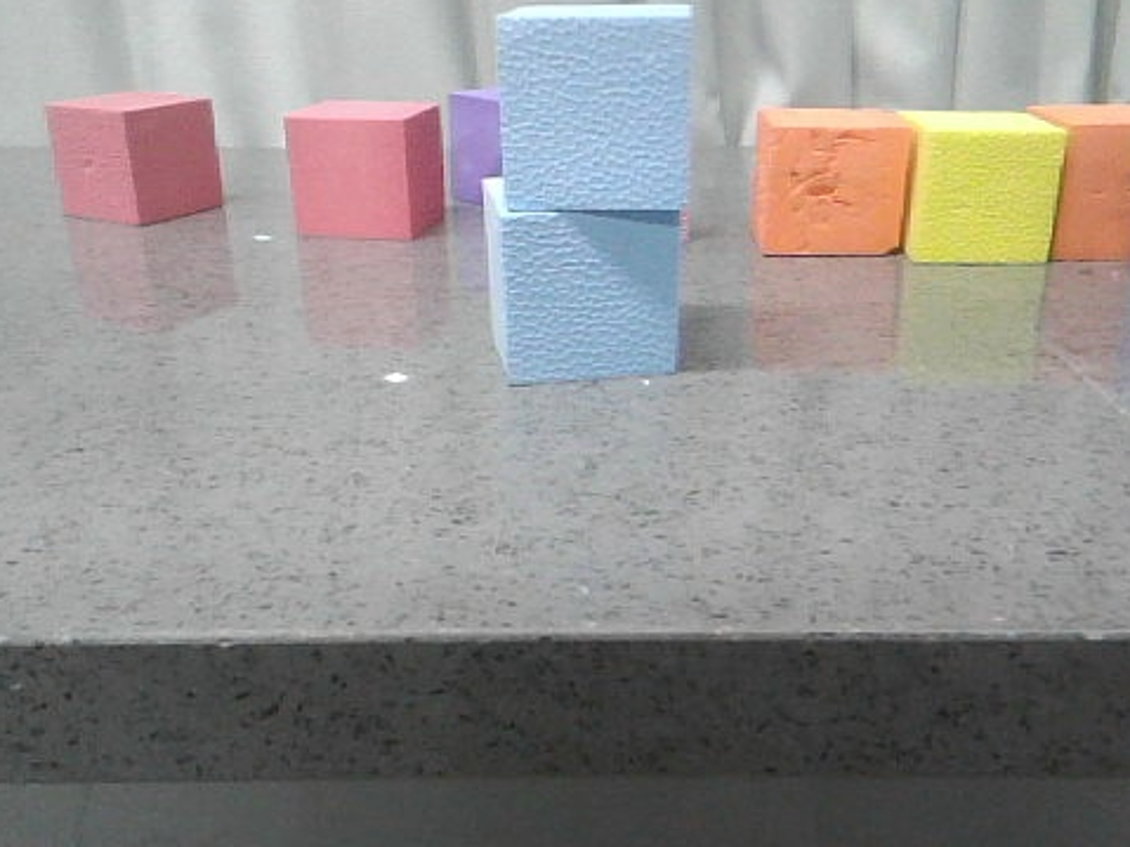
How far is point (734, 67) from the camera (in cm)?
85.4
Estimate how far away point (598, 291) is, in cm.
38.6
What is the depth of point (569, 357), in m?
0.393
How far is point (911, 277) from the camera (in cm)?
53.1
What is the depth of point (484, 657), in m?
0.257
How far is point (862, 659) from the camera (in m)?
0.257
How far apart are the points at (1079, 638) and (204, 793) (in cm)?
21.4
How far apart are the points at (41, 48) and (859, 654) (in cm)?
78.9
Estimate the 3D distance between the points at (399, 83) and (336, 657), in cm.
65.7
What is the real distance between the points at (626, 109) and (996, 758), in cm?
21.6
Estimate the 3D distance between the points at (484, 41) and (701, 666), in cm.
68.6
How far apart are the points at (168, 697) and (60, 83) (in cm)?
70.8
